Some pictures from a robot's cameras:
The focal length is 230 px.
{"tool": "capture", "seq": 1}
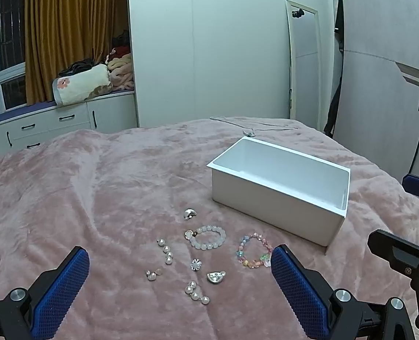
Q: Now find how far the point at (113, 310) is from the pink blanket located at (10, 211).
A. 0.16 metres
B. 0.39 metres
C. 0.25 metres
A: B
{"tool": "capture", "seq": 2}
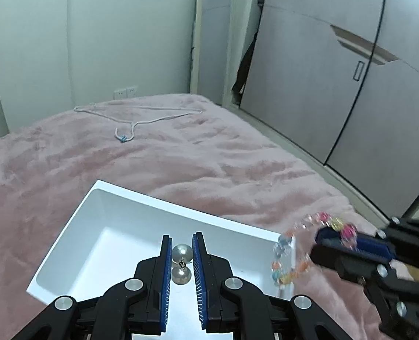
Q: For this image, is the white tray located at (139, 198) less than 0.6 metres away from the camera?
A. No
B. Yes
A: B
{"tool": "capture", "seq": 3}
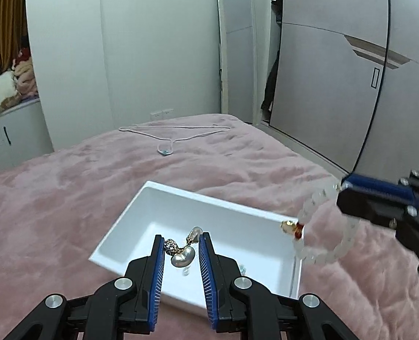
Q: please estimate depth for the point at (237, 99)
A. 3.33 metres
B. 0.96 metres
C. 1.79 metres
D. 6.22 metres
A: C
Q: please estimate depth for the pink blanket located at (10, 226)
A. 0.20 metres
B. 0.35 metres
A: B
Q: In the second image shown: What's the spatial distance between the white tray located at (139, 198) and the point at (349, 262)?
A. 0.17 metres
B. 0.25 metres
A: B
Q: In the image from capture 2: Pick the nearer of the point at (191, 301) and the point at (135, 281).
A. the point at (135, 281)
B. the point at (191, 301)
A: A
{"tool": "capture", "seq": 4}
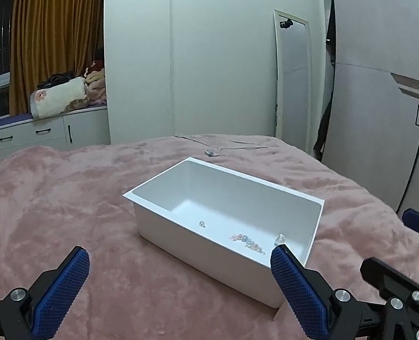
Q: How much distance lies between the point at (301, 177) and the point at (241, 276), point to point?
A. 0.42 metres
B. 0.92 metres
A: A
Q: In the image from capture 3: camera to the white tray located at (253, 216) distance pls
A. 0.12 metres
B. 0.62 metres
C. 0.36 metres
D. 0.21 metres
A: C
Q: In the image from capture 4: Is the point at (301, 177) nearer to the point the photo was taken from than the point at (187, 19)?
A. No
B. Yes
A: B
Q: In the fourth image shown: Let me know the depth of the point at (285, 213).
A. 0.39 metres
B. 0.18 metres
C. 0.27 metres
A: A
